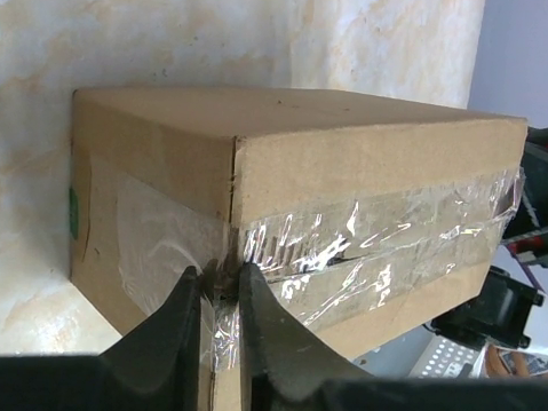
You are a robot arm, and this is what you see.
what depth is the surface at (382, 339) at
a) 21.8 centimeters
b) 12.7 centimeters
a
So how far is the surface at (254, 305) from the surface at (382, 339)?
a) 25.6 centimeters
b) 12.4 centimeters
b
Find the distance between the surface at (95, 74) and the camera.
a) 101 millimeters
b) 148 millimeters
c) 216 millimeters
c
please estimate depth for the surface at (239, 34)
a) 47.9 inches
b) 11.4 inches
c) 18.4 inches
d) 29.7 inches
b
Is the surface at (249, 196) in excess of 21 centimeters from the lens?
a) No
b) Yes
a
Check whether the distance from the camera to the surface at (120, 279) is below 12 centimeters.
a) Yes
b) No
b
